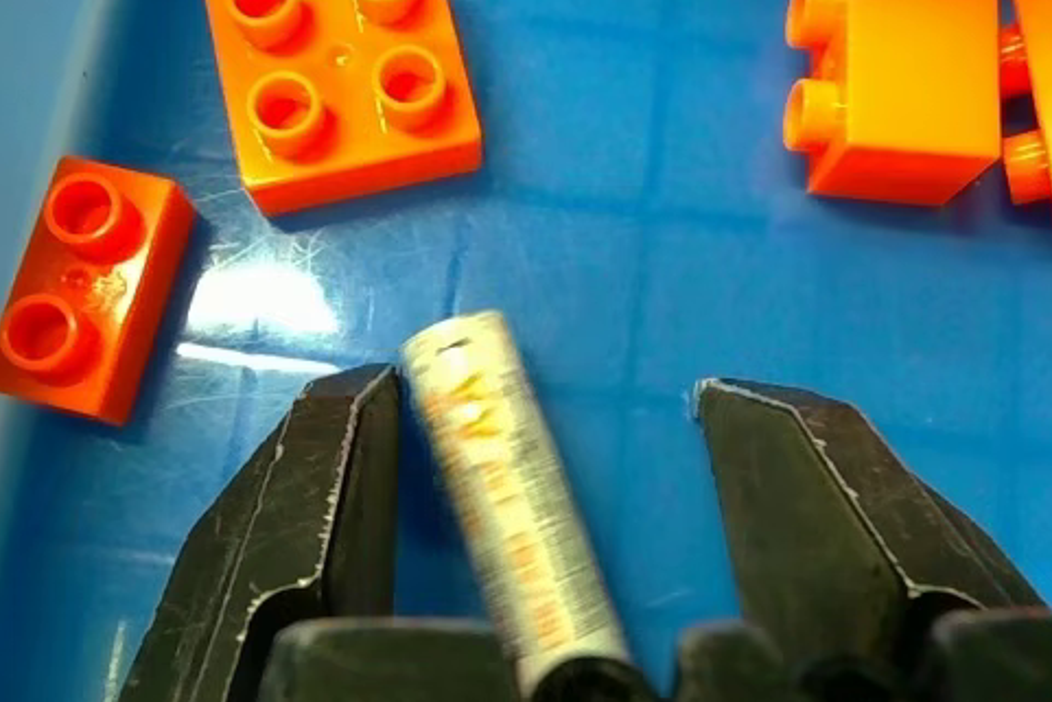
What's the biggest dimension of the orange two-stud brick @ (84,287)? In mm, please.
30 mm

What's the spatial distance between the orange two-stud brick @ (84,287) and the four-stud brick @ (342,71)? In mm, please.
42 mm

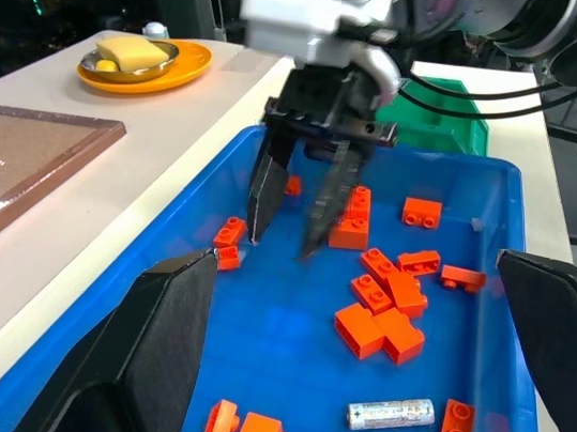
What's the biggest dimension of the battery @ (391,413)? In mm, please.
47 mm

